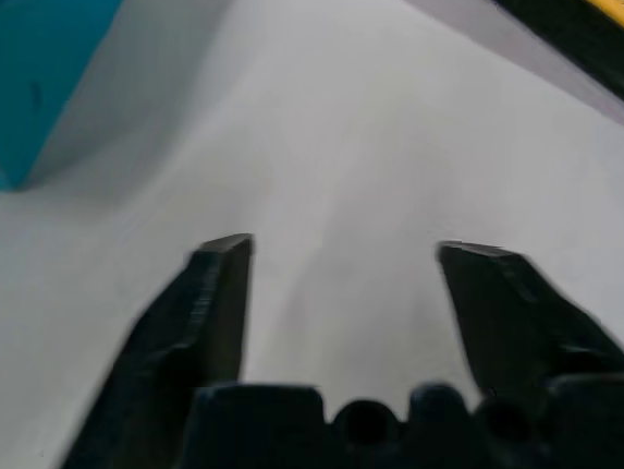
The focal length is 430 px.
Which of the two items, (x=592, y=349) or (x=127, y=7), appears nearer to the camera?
(x=592, y=349)

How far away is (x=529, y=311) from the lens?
0.227ft

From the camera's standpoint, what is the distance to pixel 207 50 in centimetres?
19.9

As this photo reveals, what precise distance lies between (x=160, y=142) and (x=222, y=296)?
116mm

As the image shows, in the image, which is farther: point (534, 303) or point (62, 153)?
point (62, 153)

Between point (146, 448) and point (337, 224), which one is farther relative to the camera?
point (337, 224)

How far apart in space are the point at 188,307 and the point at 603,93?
0.322m

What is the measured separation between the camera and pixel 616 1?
25.1 cm

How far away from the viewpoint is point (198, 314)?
0.220 feet

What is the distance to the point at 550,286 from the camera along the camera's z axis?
72 millimetres

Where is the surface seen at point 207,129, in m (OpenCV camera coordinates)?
(-0.044, -0.044, 0.181)

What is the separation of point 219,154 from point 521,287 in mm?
135

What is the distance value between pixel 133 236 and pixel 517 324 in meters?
0.127

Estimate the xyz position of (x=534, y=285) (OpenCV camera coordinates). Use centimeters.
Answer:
(3.8, 0.9, 7.3)

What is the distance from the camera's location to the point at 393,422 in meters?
0.063

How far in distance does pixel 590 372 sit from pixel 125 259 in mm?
135

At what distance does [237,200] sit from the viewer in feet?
0.559

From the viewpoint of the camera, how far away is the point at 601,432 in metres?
0.054

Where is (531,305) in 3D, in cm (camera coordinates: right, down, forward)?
(3.6, 1.2, 7.0)

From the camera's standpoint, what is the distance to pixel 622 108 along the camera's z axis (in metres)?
0.283

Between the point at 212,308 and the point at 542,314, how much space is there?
5.3 centimetres
